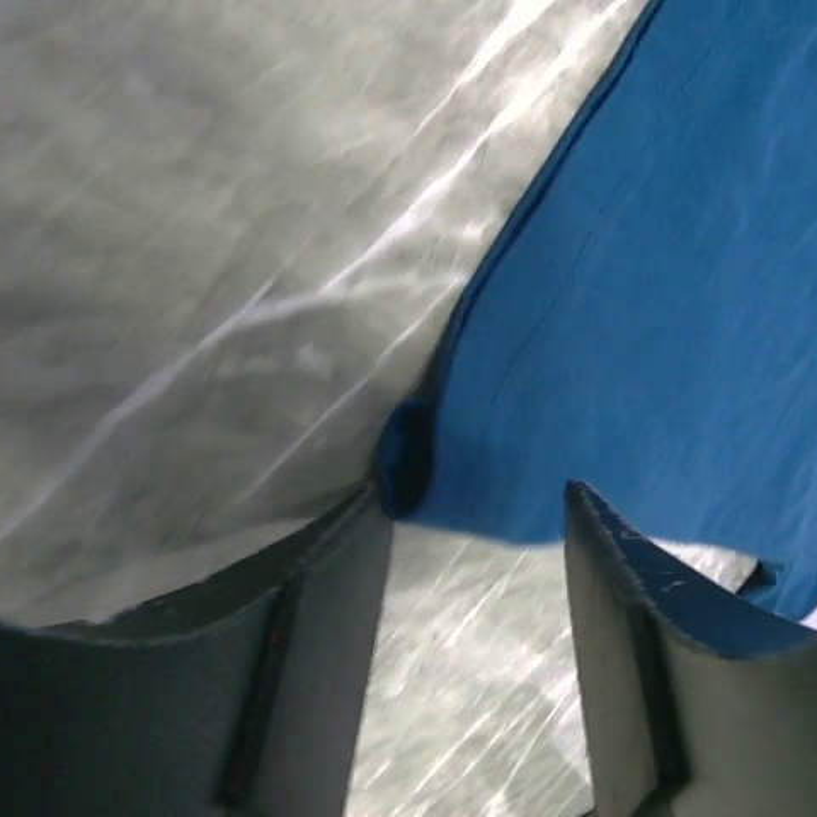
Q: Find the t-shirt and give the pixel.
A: (405,460)
